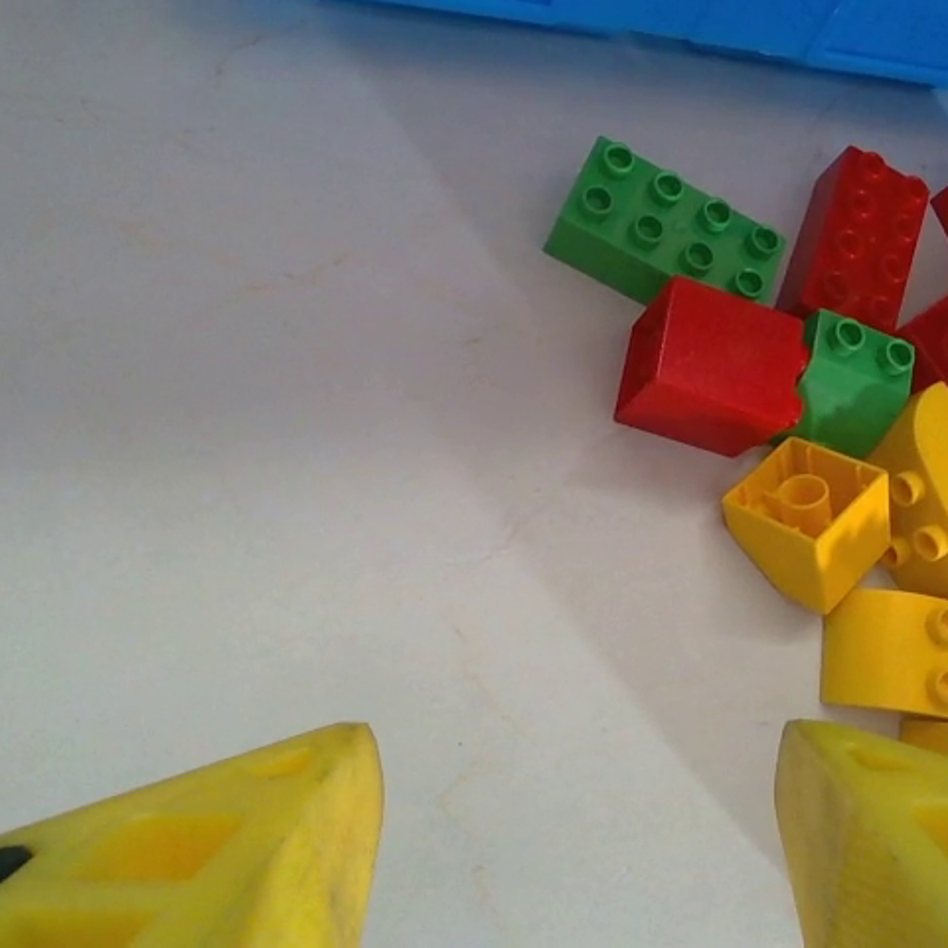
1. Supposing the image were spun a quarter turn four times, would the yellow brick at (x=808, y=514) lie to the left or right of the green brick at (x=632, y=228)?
right
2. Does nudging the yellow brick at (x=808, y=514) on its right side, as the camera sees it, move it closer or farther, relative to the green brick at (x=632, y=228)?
closer
